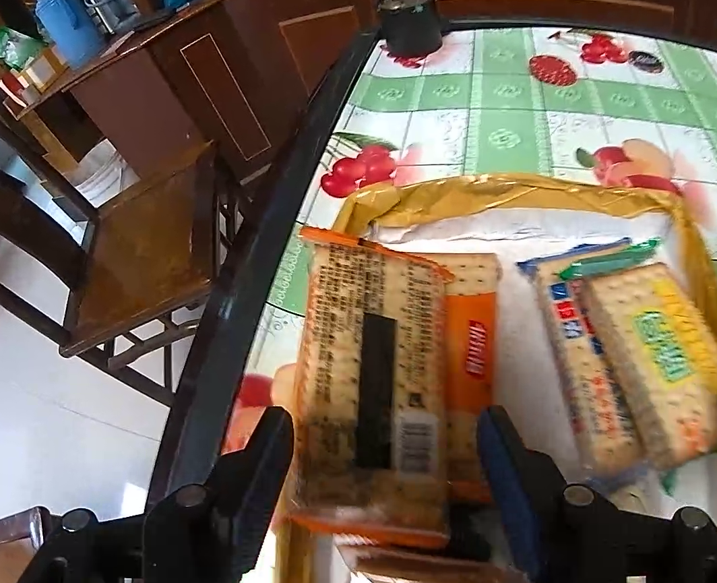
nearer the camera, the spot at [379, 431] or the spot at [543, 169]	The spot at [379, 431].
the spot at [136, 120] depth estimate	1138 mm.
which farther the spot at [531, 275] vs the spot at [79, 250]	The spot at [79, 250].
